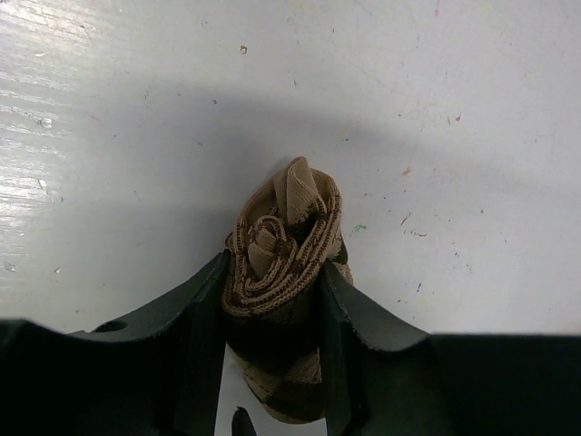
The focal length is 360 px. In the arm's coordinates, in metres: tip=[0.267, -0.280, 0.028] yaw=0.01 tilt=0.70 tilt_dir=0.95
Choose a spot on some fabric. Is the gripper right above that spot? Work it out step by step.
Fabric: at (287, 232)
Spot straight below the gripper: (275, 262)
Error right in the image ≈ 0.001 m
Error up in the image ≈ 0.017 m
Image right, in the arm's axes = (cos(yaw), sin(yaw)) = (cos(0.01), sin(0.01)) = (1.000, 0.010)
Image up, in the arm's axes = (-sin(yaw), cos(yaw)) = (-0.010, 1.000)
Move = error right · image right + error up · image up = 0.001 · (1.000, 0.010) + 0.017 · (-0.010, 1.000) = (0.001, 0.017) m
Target = tip + move = (0.267, -0.280) + (0.001, 0.017) = (0.268, -0.263) m
Distance to move = √(0.001² + 0.017²) = 0.017 m
Lined up (within 0.02 m)? 0.017 < 0.02, so yes
